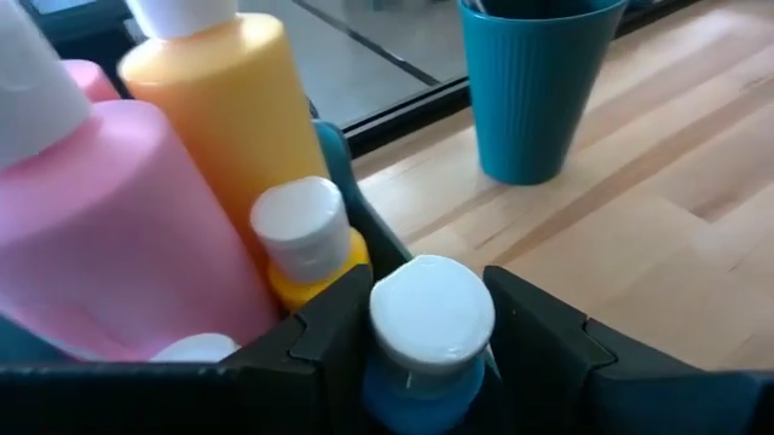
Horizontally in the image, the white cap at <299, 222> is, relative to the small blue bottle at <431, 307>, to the left.
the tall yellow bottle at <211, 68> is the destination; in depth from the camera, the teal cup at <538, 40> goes closer
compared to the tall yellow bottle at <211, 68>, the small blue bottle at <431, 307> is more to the right in this shot.
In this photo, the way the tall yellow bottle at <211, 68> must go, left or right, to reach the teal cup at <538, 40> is right.
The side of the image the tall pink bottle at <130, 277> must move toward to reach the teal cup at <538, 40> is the right.
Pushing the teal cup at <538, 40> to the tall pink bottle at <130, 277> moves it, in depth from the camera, closer
